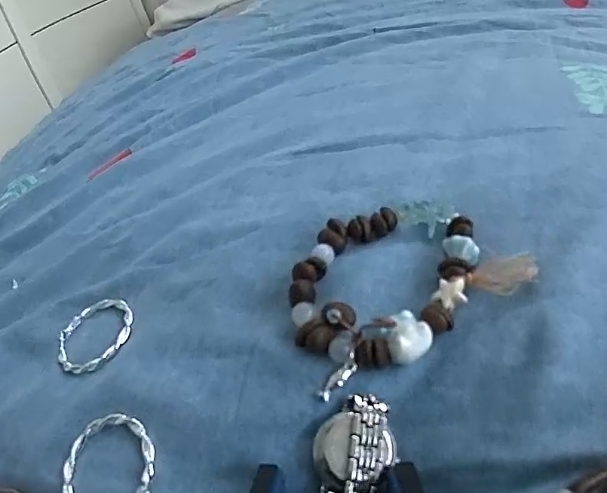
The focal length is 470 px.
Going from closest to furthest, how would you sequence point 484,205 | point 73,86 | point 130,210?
point 484,205 < point 130,210 < point 73,86

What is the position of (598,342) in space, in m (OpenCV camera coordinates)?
(0.082, 0.023, 0.108)

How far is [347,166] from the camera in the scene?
0.217 metres

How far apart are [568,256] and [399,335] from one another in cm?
6.6

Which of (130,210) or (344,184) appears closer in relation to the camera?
(344,184)

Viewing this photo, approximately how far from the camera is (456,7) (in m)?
0.470

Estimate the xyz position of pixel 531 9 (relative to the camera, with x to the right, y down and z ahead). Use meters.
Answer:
(0.242, -0.284, 0.429)

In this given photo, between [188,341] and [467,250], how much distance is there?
10.0 centimetres

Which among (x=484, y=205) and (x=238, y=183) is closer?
(x=484, y=205)

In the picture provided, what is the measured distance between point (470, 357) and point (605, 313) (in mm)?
45

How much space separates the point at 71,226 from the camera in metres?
0.277

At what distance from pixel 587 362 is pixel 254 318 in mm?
106

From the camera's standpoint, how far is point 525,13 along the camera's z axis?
410 mm

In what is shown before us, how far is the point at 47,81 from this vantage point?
121.9 centimetres

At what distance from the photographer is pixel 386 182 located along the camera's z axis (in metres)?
0.197

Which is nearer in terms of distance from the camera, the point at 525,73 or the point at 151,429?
the point at 151,429

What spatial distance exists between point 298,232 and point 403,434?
0.316 ft

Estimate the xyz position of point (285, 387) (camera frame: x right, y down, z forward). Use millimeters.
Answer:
(-5, 41, 129)

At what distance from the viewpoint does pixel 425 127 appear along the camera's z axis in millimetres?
230

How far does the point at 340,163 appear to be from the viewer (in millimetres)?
220

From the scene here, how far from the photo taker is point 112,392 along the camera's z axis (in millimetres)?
152

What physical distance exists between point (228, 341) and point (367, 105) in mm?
180

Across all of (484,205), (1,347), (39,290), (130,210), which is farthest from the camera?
(130,210)
